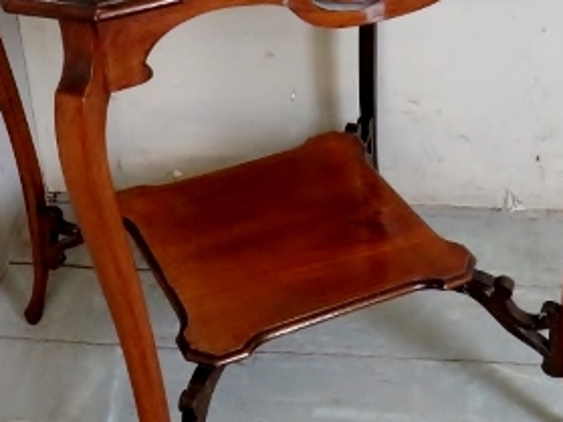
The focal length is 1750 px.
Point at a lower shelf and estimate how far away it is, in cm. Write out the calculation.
Position in the image: (283, 247)
Edges: (146, 255), (469, 251)
Size in pixels = sqrt((469 - 146)^2 + (255 - 251)^2) = 323 px
Physical size ≈ 37.5 cm
Distance = focal length * physical size / size in pixels = 1750 * 37.5 / 323 = 203.2 cm
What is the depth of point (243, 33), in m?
2.354
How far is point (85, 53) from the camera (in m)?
1.490
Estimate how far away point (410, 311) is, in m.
2.296
